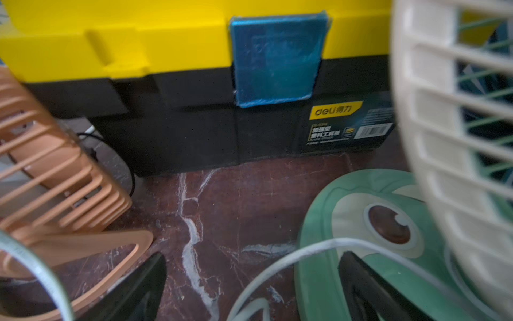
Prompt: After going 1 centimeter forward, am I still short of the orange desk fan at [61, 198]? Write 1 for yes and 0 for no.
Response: 1

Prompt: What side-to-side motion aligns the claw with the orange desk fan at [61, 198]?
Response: 11.8 centimeters left

